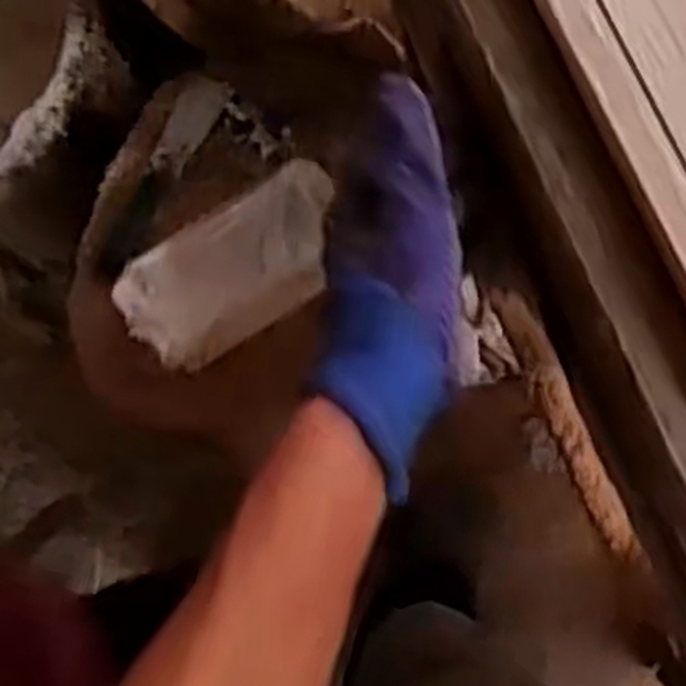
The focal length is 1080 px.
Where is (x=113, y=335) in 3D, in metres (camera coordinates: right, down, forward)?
(-0.197, -0.006, 0.946)

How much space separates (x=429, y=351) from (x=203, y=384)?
0.60 meters

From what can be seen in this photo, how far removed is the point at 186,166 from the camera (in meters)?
0.95

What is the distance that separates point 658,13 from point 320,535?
0.838 feet

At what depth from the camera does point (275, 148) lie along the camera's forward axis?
92.6 cm

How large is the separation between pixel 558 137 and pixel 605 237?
5.0 centimetres

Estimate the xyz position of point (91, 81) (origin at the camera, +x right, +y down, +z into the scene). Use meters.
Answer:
(-0.243, -0.254, 1.063)

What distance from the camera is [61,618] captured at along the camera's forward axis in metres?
0.75

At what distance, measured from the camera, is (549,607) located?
1.25 m

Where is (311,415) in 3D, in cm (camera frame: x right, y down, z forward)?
(-1.2, 2.8, 41.8)

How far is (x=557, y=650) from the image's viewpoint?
124.0cm

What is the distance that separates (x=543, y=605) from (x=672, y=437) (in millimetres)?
859

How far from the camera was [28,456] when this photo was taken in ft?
4.59

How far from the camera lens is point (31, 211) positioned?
113.5 cm

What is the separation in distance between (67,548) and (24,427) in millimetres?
179

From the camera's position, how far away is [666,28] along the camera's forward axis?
442 mm

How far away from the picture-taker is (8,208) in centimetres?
111.5
